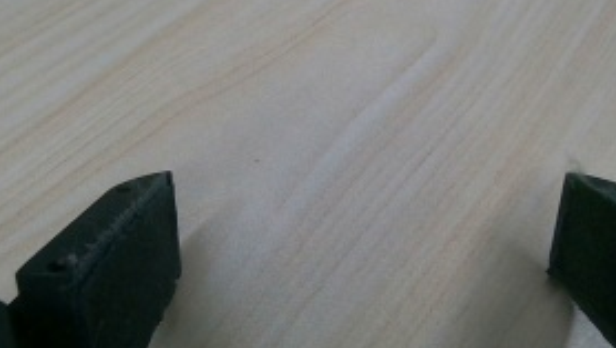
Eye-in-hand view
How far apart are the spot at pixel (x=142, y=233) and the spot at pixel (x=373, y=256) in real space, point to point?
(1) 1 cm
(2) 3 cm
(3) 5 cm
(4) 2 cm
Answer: (3)
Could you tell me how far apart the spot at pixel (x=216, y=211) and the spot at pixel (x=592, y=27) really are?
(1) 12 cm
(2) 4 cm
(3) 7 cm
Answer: (1)
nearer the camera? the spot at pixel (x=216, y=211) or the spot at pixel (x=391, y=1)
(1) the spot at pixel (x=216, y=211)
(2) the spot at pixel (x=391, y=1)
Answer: (1)
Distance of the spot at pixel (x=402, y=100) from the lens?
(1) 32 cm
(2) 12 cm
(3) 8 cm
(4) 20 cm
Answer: (2)
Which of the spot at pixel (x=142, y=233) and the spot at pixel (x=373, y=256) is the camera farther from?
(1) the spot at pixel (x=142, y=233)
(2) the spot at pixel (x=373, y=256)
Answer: (2)
